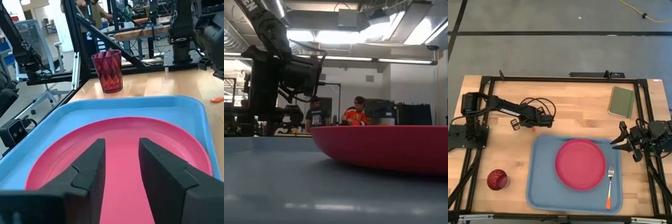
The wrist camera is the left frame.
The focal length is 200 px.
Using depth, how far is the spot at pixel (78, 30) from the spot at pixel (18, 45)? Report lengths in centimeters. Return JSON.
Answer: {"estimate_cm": 23.9}
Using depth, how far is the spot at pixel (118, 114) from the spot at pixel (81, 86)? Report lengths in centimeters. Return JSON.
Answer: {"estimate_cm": 30.6}
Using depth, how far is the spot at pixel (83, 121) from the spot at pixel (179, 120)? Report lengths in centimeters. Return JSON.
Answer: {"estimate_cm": 21.8}
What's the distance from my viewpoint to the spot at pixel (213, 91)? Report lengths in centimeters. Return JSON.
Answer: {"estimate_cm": 50.6}
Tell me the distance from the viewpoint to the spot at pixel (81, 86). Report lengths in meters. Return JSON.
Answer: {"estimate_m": 0.743}
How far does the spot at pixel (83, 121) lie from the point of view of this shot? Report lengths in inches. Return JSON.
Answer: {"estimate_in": 18.9}
